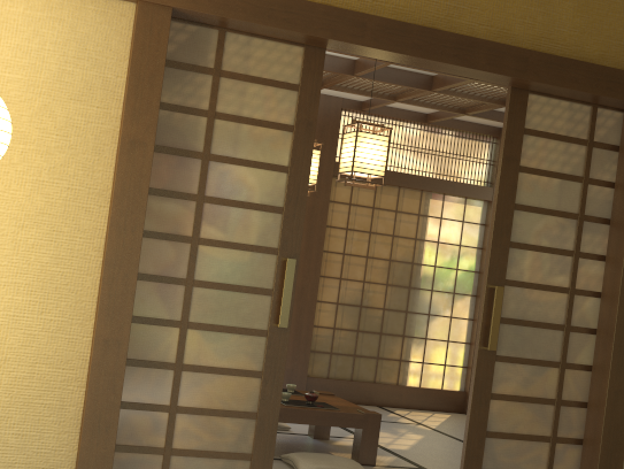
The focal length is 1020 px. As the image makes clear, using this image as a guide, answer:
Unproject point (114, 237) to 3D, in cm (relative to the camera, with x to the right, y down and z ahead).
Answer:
(-79, 1, 403)

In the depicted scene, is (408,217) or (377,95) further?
(408,217)

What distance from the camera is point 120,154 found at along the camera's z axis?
4029 mm

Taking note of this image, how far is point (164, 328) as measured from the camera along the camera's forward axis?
14.0 ft

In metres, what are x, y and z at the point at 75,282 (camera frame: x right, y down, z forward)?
(-0.94, 0.19, 4.02)

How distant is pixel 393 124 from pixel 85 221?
664 centimetres

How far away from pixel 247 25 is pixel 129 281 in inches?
46.0

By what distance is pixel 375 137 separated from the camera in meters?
6.08

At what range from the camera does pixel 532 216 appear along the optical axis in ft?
16.0

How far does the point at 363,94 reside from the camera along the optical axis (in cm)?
927

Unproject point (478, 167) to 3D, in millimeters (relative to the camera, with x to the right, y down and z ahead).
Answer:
(1733, -699, 10690)

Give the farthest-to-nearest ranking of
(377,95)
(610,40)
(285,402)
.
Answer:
(377,95), (285,402), (610,40)

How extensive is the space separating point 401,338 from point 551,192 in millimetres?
5634

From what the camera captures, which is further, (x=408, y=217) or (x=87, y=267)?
(x=408, y=217)

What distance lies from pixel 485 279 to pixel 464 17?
3.96ft

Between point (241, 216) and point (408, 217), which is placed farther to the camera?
point (408, 217)

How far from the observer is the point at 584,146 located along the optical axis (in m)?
4.98

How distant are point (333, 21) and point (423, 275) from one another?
639 centimetres

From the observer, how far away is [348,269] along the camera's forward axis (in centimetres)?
1020

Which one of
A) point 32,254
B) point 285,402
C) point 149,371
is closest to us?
point 32,254

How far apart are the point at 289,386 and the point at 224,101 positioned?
356 cm

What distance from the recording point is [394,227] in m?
10.4

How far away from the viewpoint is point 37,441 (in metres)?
3.97
